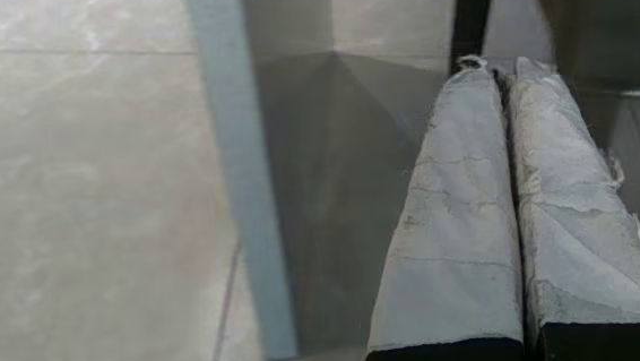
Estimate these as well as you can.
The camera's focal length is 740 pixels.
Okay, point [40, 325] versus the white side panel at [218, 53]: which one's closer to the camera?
white side panel at [218, 53]
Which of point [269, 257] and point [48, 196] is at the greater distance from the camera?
point [48, 196]
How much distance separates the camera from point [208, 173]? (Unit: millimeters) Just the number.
1143
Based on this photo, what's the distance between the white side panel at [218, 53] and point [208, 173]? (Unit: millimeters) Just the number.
580
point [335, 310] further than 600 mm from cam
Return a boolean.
true
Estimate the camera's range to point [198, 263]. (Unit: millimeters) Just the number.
1032
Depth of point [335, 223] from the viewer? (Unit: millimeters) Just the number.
1066
